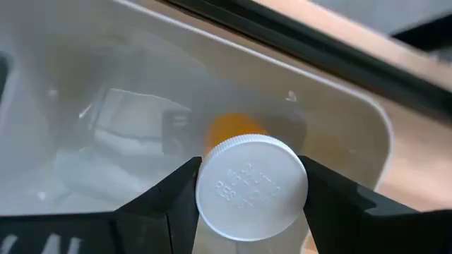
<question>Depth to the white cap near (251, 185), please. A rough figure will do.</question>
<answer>The depth is 3 inches.</answer>
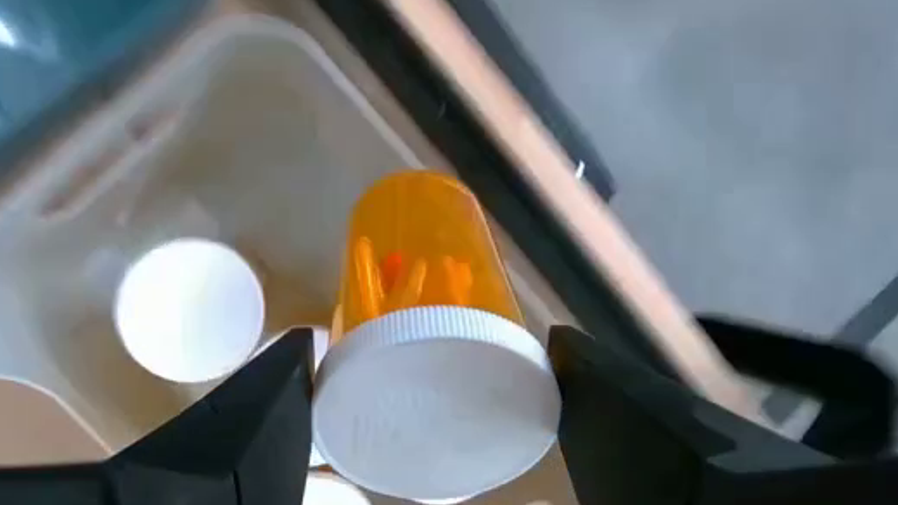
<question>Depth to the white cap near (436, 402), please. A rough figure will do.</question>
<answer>The depth is 4 inches.</answer>
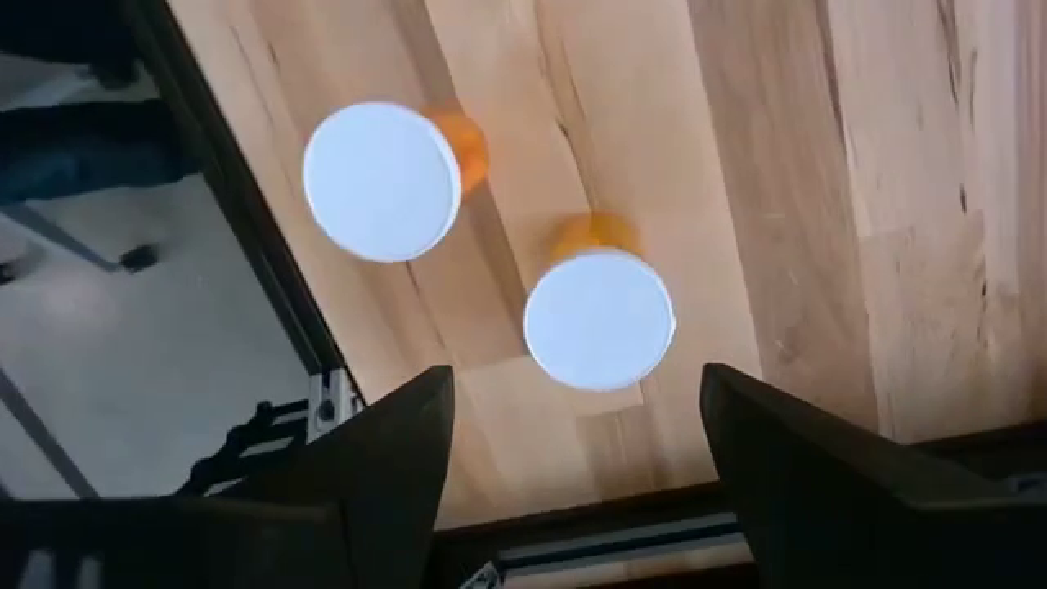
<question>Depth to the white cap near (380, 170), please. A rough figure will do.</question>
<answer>The depth is 6 inches.</answer>
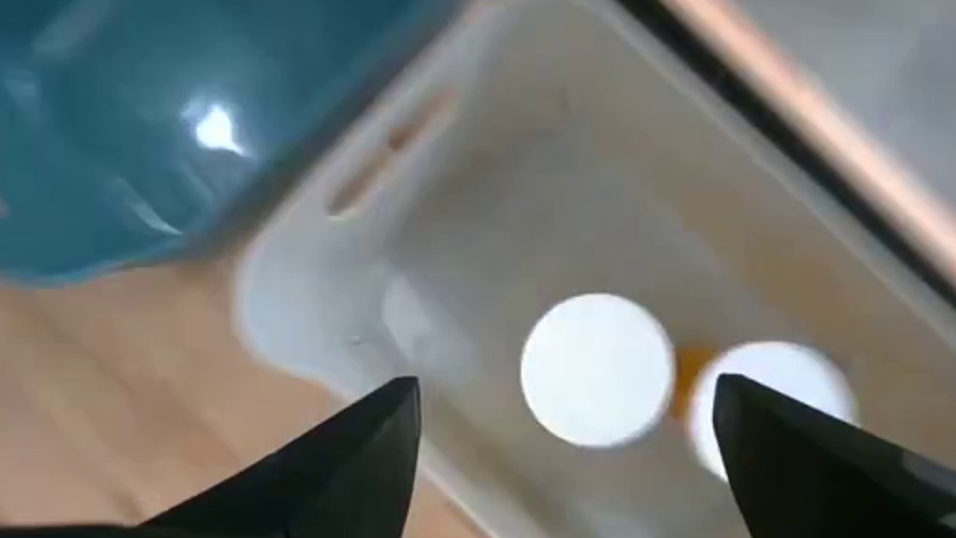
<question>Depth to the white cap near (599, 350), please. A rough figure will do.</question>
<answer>The depth is 7 inches.</answer>
